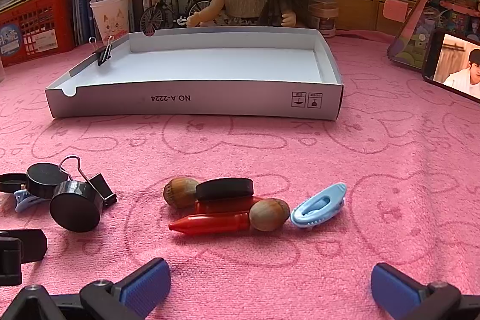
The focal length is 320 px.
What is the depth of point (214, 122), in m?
0.274
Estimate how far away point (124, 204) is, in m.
0.192
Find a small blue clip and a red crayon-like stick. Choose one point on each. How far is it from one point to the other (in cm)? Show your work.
Small blue clip: at (325, 205), depth ≈ 19.0 cm
Red crayon-like stick: at (197, 224), depth ≈ 17.3 cm
Offset in the image plane ≈ 7.4 cm
Depth offset = 19.0 - 17.3 = 1.7 cm
Distance = sqrt(offset in the image plane^2 + depth offset^2) = sqrt(7.4^2 + 1.7^2) = 7.6 cm
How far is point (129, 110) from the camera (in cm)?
27.8
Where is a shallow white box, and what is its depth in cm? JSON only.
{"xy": [200, 70], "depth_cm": 37.2}
